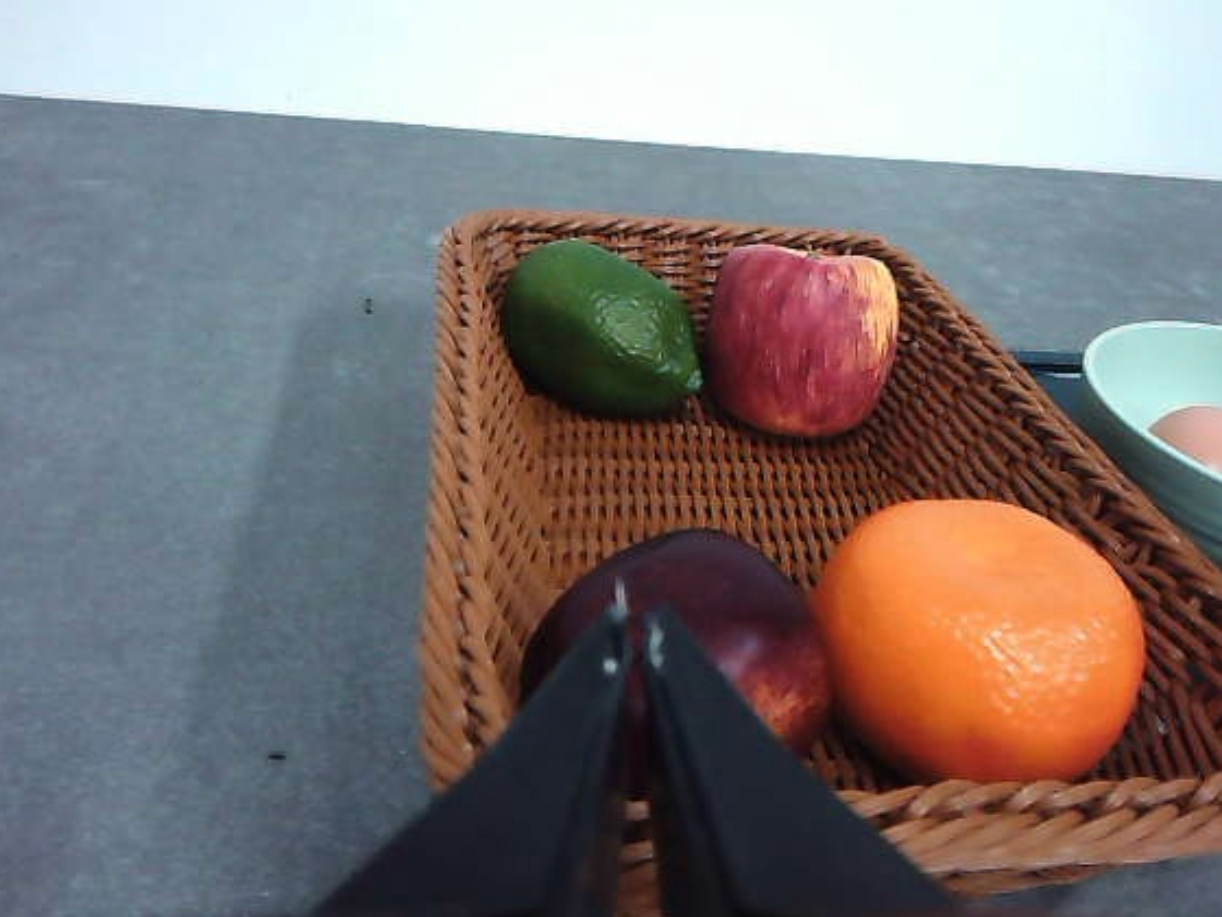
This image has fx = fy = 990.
Is the red apple near (804, 324) to the right of the green bowl near (1148, 370) or to the left of it, in the image? left
To land on the red apple near (804, 324), should the wicker basket near (542, 487) move up or down on screen? up
Is the width of the red apple near (804, 324) under 100 millimetres? (yes/no) yes
how far and which way, in camera directions (left/right, up/down, forward/back), is the red apple near (804, 324) from the egg near (1216, 435)? Report lengths in millimetres. Positive means right and up and forward. (-150, 39, -17)
how far and which way, in camera directions (left/right, up/down, forward/back), is the green bowl near (1148, 370) from the wicker basket near (542, 487)? Report lengths in millimetres. Use signs: + is right and up and forward. (233, 41, 60)
